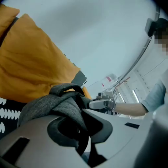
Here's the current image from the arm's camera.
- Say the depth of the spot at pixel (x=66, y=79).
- roughly 323 millimeters
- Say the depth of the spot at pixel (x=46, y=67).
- roughly 183 millimeters
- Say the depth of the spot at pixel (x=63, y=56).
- roughly 233 millimeters
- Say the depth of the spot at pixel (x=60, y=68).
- roughly 240 millimeters
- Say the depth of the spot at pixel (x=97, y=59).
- roughly 655 millimeters
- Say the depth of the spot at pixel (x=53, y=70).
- roughly 215 millimeters
